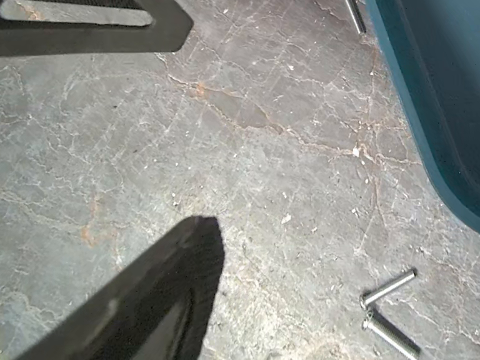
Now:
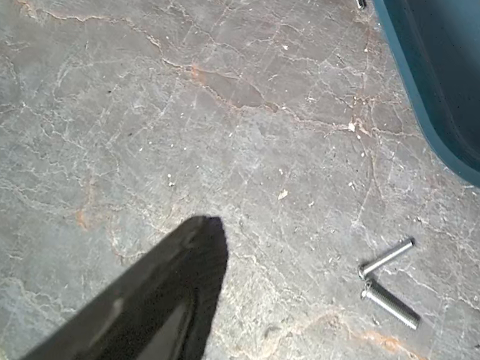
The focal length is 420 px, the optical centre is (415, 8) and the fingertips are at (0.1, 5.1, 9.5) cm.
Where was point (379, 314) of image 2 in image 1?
[380, 344]
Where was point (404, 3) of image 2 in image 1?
[406, 29]
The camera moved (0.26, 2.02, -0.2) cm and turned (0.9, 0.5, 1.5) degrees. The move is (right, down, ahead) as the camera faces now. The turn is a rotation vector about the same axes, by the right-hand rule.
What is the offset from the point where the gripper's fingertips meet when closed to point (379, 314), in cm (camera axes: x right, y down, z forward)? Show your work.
Match in image 1: (380, 344)
Lens distortion: small
Corrected for the turn = (380, 344) rotated by (-0.9, -0.5, -1.5) degrees = (385, 356)
Disparity in y = 356 - 314 = 42 px
Pixels from centre = 356 - 8 = 348 px
Depth = (focal length × move down - pixels from centre × move ahead) / disparity = (420 × 2.02 - 348 × (-0.2)) / 42 = (848.4 - (-69.6)) / 42 = 918 / 42 = 21.9 cm
Right of the camera ≈ -1.8 cm
Down from the camera ≈ 14.9 cm
Offset = (right, down, depth) - fingertips = (-1.8, 14.9, 21.9) - (0.1, 5.1, 9.5) = (-1.9, 9.8, 12.4) cm
If I closed now, would that point be between the fingertips? no
